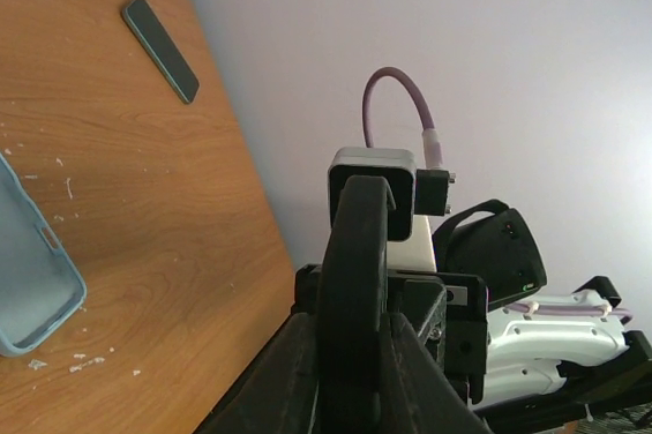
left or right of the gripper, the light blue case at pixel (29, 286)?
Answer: Confirmed: left.
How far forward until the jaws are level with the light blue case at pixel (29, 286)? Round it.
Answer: Close to 17 cm.
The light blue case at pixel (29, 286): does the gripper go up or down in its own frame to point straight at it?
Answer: The gripper should go down.
